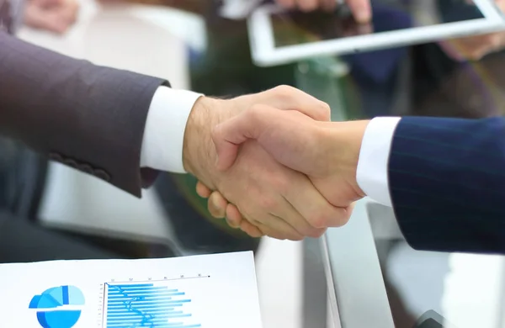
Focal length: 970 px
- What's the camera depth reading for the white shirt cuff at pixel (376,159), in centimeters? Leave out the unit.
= 88.2
